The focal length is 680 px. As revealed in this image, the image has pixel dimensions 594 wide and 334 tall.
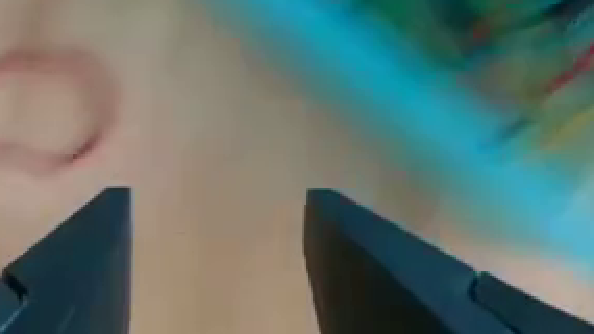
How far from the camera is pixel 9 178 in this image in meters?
0.175

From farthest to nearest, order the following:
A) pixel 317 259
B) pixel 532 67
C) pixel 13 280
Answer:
pixel 532 67, pixel 317 259, pixel 13 280

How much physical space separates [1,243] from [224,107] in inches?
2.81

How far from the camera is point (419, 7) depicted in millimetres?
198

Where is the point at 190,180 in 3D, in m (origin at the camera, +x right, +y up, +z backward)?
(-0.030, -0.004, -0.187)

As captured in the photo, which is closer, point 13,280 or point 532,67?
point 13,280

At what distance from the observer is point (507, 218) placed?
8.12 inches

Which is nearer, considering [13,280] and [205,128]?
[13,280]

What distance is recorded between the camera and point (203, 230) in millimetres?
187

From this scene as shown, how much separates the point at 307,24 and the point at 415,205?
60mm

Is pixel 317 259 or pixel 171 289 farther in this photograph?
pixel 171 289

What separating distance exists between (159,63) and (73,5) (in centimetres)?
2.9

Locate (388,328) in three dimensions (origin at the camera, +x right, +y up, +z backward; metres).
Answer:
(0.010, -0.018, -0.083)

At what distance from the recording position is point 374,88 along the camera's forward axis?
19.8cm

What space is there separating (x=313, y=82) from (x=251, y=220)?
0.043 m

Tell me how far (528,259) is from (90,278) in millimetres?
162

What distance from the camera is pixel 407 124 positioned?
0.657ft

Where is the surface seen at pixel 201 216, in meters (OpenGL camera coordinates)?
(-0.027, -0.013, -0.187)

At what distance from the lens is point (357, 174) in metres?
0.199

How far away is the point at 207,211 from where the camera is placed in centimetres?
18.8

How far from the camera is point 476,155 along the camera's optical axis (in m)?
0.205

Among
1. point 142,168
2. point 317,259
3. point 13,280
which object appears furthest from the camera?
point 142,168

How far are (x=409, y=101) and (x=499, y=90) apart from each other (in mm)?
27
